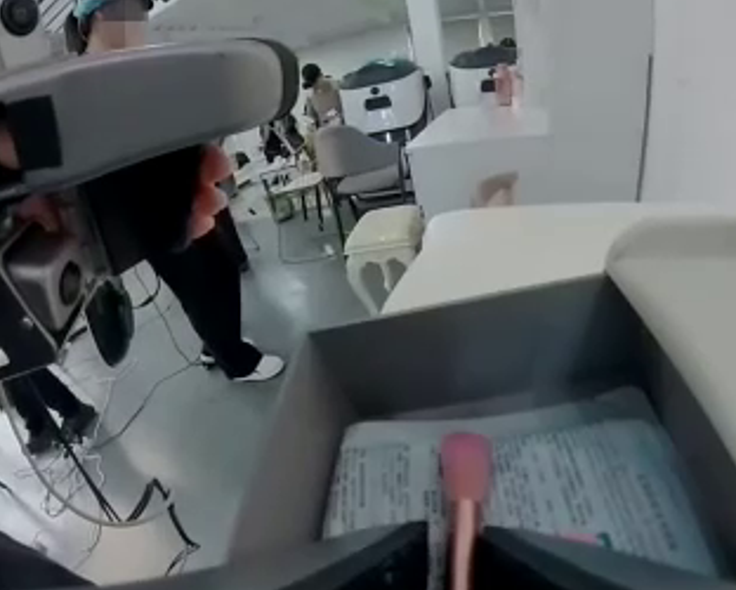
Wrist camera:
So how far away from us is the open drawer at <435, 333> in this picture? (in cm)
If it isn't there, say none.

13.0 cm

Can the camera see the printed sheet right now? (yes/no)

yes

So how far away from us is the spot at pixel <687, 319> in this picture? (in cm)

7.2 cm

